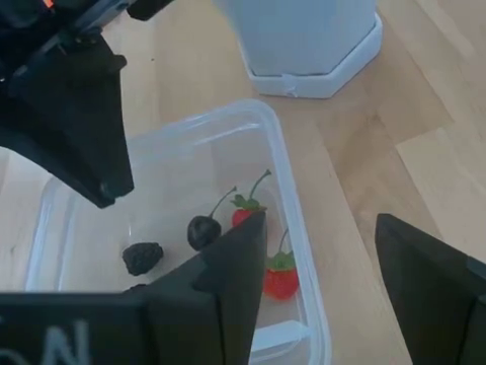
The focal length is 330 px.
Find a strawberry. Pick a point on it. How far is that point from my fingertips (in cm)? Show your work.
Where the fingertips would meet: pixel (323, 239), depth ≈ 10.9 cm
Strawberry: pixel (281, 275), depth ≈ 20.2 cm
Ahead = object depth - fingertip depth = 20.2 - 10.9 = 9.3 cm
Right of the fingertips ≈ -1.6 cm
Down from the fingertips ≈ 3.8 cm
Distance = sqrt(ahead^2 + right^2 + down^2) = sqrt(9.3^2 + (-1.6)^2 + 3.8^2) = 10.2 cm
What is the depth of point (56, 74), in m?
0.16
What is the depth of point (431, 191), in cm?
22.0
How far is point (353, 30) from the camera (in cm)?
24.4
